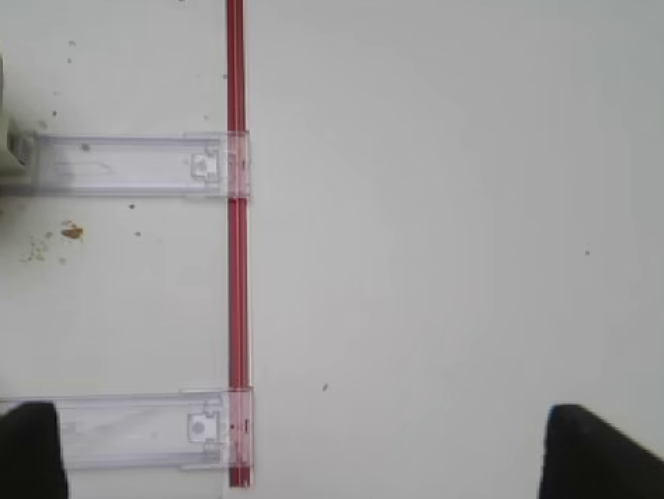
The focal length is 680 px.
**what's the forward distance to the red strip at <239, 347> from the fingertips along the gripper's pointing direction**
0.216 metres

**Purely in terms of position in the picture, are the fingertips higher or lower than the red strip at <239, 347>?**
lower

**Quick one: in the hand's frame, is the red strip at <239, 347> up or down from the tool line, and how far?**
down 0.095 metres

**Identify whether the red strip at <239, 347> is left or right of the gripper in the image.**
left

